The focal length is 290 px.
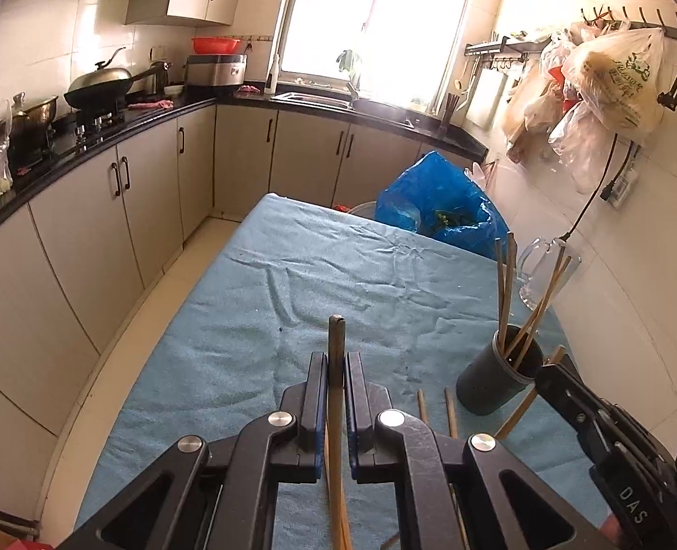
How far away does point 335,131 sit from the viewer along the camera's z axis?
1346 mm

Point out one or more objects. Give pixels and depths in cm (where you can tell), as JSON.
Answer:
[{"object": "stove counter", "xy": [99, 123]}, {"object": "wooden chopstick", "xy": [337, 338], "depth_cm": 11.9}]

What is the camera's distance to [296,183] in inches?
61.16

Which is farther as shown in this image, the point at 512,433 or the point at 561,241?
the point at 561,241

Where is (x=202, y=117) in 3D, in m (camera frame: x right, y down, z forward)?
(-0.672, -0.794, 1.202)

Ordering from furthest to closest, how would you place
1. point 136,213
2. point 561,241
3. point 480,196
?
point 136,213
point 480,196
point 561,241

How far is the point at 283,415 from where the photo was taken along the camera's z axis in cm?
8.0

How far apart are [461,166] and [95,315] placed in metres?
1.778

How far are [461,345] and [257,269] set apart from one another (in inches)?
13.03

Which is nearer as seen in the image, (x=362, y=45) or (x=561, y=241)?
(x=561, y=241)

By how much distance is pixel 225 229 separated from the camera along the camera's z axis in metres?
1.684

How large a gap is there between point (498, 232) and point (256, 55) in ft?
6.029

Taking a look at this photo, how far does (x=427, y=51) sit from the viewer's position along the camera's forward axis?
4.800ft

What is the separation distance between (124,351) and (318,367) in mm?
1229

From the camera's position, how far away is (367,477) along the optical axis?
6.5 cm

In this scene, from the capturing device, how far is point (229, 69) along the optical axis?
3.794ft

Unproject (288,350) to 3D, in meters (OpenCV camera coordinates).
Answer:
(-0.060, 0.091, 0.341)

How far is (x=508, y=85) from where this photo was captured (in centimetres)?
104.5
